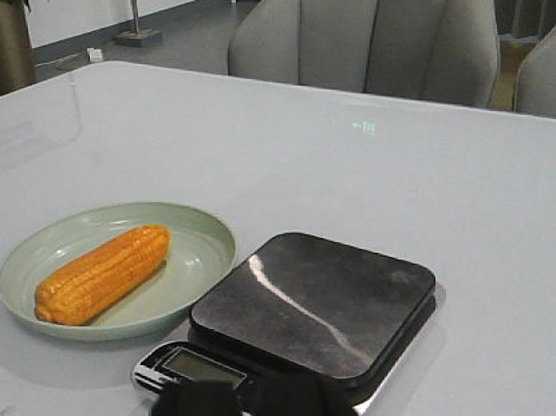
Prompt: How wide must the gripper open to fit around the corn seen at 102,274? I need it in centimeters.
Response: About 4.4 cm, judging by the image.

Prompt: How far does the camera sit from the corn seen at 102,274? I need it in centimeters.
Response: Its depth is about 50.6 cm.

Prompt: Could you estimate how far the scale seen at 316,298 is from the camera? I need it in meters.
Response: That's 0.459 m.

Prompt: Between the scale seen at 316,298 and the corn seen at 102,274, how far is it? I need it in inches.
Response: Close to 6.5 in.

